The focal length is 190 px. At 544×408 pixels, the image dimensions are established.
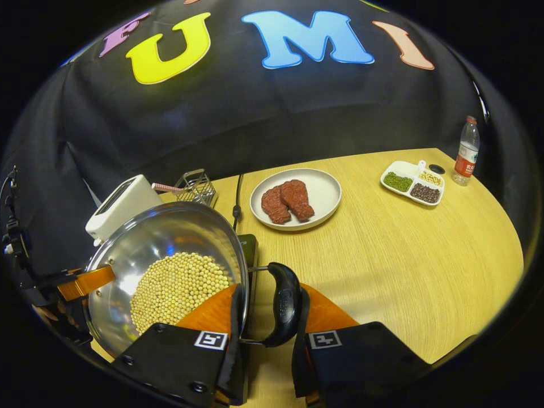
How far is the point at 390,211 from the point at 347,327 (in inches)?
13.43

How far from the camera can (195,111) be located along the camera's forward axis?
1.542 feet

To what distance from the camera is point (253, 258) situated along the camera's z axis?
273 millimetres

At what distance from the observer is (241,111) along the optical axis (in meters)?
0.48

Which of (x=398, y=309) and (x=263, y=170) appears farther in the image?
(x=263, y=170)

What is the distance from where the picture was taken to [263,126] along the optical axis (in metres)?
0.52

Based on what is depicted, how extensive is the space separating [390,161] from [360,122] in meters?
0.17

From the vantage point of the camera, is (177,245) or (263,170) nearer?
(177,245)

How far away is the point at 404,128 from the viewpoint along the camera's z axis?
464mm

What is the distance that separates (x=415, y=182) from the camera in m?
0.35

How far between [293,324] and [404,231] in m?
0.31

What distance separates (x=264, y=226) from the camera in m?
0.40

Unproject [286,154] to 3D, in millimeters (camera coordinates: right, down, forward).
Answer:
(49, -185, 583)

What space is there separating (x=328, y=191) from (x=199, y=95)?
0.50 metres

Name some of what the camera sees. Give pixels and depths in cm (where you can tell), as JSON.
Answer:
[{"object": "black cord", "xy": [237, 207]}, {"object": "pot", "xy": [157, 232], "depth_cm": 23.7}, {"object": "cooktop", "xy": [248, 246], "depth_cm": 29.0}, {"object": "bottle", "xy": [466, 152]}, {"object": "sectioned dish", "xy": [412, 181], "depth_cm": 35.2}, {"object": "wooden table", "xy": [412, 266], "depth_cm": 21.9}]

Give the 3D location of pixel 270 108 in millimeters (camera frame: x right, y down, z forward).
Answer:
(-4, -325, 477)

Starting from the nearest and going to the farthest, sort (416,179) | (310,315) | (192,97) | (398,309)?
(310,315) → (398,309) → (416,179) → (192,97)

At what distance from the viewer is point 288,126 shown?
20.24 inches
